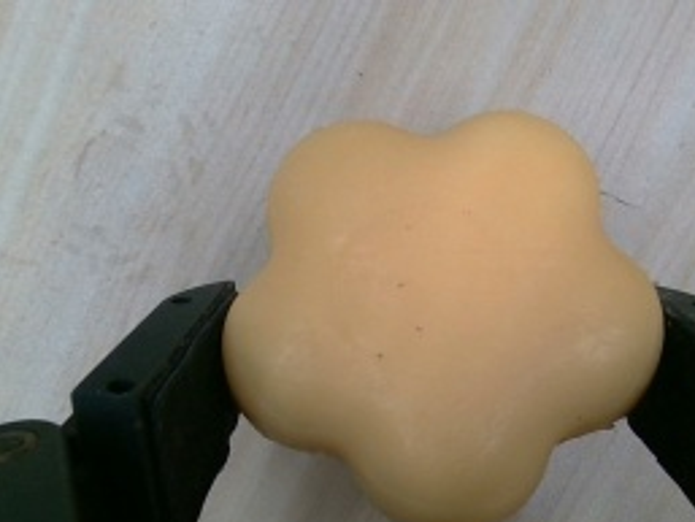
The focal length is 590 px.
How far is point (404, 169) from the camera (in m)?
0.085
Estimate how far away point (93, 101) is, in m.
0.123
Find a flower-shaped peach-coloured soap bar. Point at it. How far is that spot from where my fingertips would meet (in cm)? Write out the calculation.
Where the fingertips would meet: pixel (450, 358), depth ≈ 11.2 cm
Flower-shaped peach-coloured soap bar: pixel (442, 336), depth ≈ 7.5 cm
Forward = object depth − fingertip depth = 7.5 − 11.2 = -3.7 cm
Right of the fingertips ≈ -0.5 cm
Down from the fingertips ≈ -0.5 cm
Distance = √(forward² + right² + down²) = √((-3.7)² + (-0.5)² + (-0.5)²) = 3.8 cm
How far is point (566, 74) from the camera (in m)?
0.125
